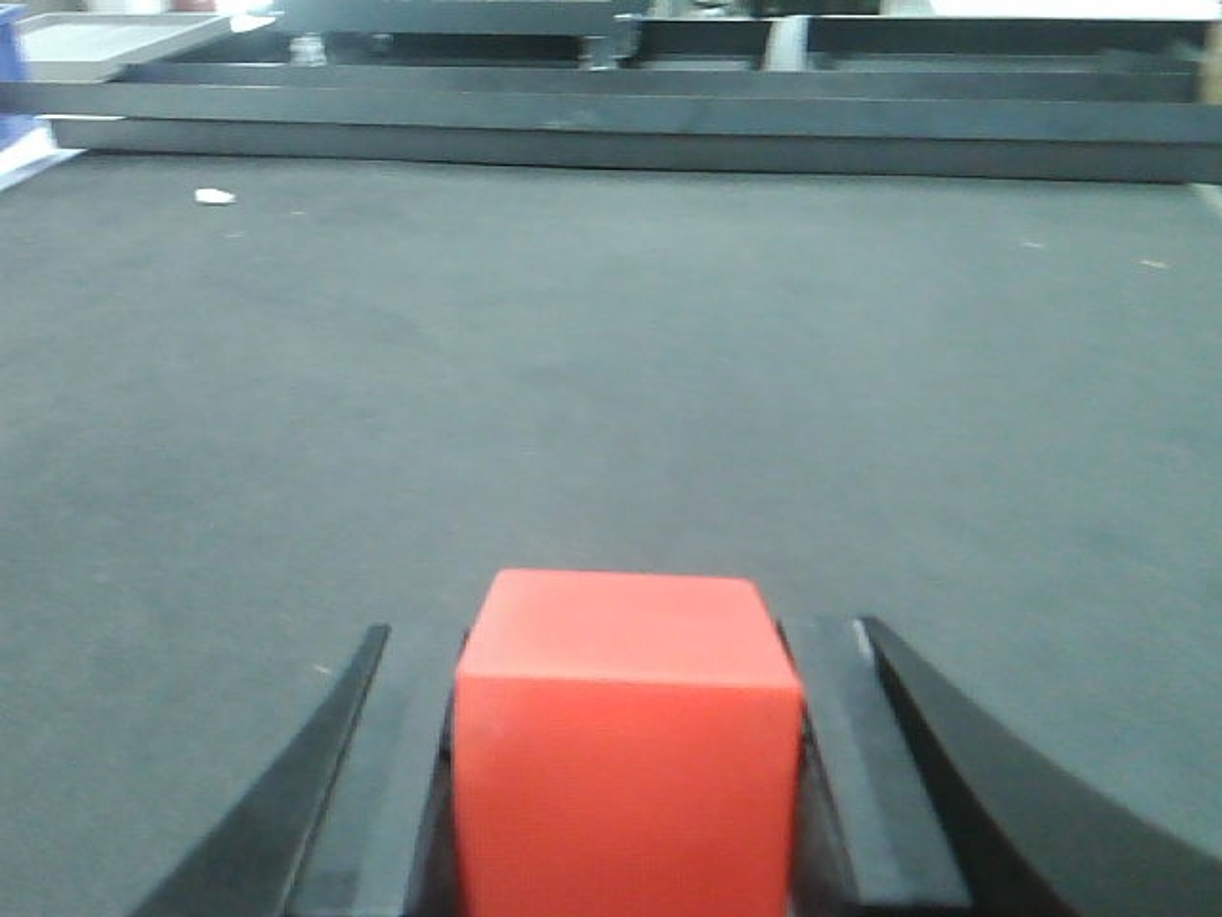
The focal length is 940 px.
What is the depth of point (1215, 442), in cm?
57.2
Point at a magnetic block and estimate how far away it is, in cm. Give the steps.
Location: (631, 705)
Opposite edges: (455, 744), (799, 744)
Size in pixels = 799 - 455 = 344 px
True size ≈ 3.4 cm
Distance from the camera = focal length * true size / size in pixels = 940 * 3.4 / 344 = 9.3 cm
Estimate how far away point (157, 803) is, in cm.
37.6
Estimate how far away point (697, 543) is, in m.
0.509
